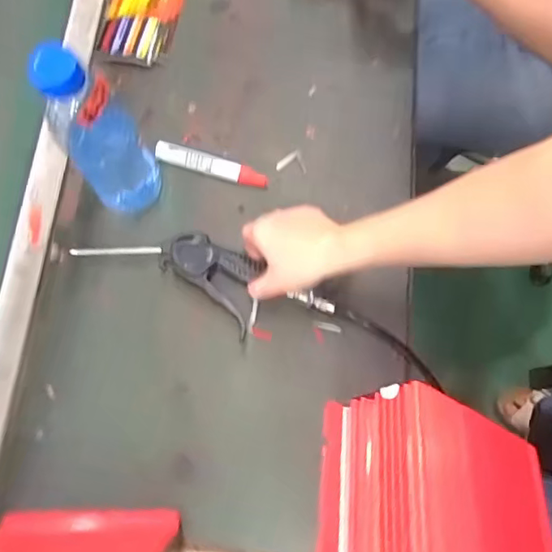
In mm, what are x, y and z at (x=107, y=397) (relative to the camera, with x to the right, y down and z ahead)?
(-170, 123, 564)

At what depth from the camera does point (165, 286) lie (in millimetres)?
591

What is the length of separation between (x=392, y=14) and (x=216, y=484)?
0.56 meters

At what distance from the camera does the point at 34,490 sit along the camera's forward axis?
0.52 meters

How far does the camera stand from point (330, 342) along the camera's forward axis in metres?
0.56

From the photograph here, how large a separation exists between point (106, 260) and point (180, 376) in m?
0.15

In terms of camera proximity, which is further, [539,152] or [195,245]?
[195,245]

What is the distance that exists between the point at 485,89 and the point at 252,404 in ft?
2.00

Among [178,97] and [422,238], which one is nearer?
[422,238]

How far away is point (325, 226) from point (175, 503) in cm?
29.6

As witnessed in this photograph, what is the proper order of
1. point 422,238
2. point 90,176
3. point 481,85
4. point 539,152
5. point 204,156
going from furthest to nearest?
point 481,85 > point 204,156 > point 90,176 > point 422,238 > point 539,152

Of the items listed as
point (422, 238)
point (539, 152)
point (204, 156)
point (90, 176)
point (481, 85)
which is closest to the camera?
point (539, 152)

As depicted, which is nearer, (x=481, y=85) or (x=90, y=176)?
(x=90, y=176)

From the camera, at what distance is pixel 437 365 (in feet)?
3.70

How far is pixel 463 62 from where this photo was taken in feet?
2.82

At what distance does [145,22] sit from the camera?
67.1 cm

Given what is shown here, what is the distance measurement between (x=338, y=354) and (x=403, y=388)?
0.21m

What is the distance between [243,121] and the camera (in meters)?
0.64

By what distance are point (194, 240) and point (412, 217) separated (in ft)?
0.81

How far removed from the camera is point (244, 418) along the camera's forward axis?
1.824ft

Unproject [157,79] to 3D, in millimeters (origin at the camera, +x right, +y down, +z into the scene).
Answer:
(-138, -229, 654)

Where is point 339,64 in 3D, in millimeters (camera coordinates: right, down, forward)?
(74, -246, 652)

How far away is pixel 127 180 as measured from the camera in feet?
1.82
